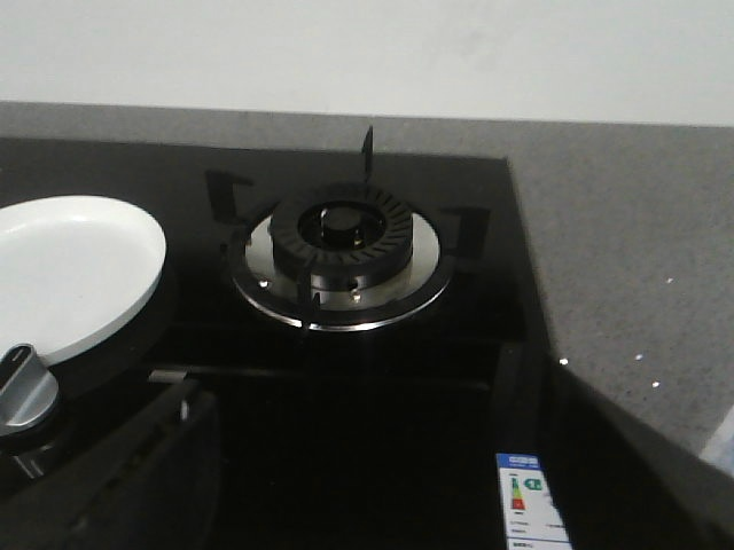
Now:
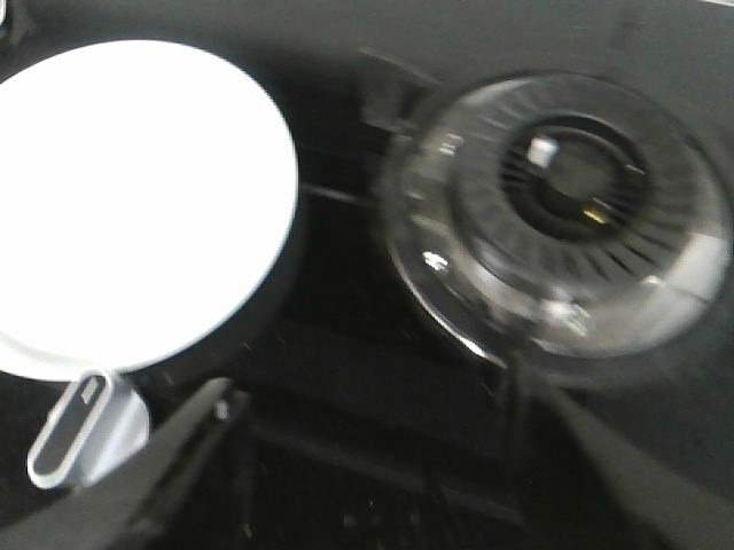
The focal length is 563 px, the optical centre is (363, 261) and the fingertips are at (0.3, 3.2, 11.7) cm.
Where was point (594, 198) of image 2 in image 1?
[353, 230]
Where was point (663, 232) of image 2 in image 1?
[393, 239]
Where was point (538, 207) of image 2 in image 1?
[321, 242]
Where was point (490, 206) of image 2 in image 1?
[292, 239]
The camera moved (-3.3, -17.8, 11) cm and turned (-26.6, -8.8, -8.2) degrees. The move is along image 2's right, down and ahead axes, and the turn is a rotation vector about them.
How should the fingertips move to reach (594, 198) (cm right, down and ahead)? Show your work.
Same point in image 1: (353, 230)
Lens distortion: small
Without the rotation = (353, 230) rotated by (26.6, 8.8, 8.2) degrees = (473, -57)
Shift in y = -57 − 198 = -255 px
Pixels from centre = -57 − 261 = -318 px
Depth = (focal length × move down − pixels from centre × move ahead) / shift = (563 × (-17.8) − (-318) × 11) / (-255) = (-10021.4 − (-3498)) / (-255) = -6523.4 / (-255) = 25.6 cm
Right of the camera = (x − centre x) × depth / focal length = (594 − 363) × 25.6 / 563 = 10.5 cm
Down from the camera = (y − centre y) × depth / focal length = (198 − 261) × 25.6 / 563 = -2.9 cm
Offset = (right, down, depth) − fingertips = (10.5, -2.9, 25.6) − (0.3, 3.2, 11.7) = (10.2, -6.1, 13.9) cm
Is that point where the fingertips would close? no
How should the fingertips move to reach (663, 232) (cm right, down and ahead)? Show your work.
Same point in image 1: (393, 239)
Lens distortion: small
Without the rotation = (393, 239) rotated by (26.6, 8.8, 8.2) degrees = (517, -40)
Shift in y = -40 − 232 = -272 px
Pixels from centre = -40 − 261 = -301 px
Depth = (focal length × move down − pixels from centre × move ahead) / shift = (563 × (-17.8) − (-301) × 11) / (-272) = (-10021.4 − (-3311)) / (-272) = -6710.4 / (-272) = 24.7 cm
Right of the camera = (x − centre x) × depth / focal length = (663 − 363) × 24.7 / 563 = 13.2 cm
Down from the camera = (y − centre y) × depth / focal length = (232 − 261) × 24.7 / 563 = -1.3 cm
Offset = (right, down, depth) − fingertips = (13.2, -1.3, 24.7) − (0.3, 3.2, 11.7) = (12.9, -4.5, 13.0) cm
Is that point where the fingertips would close? no
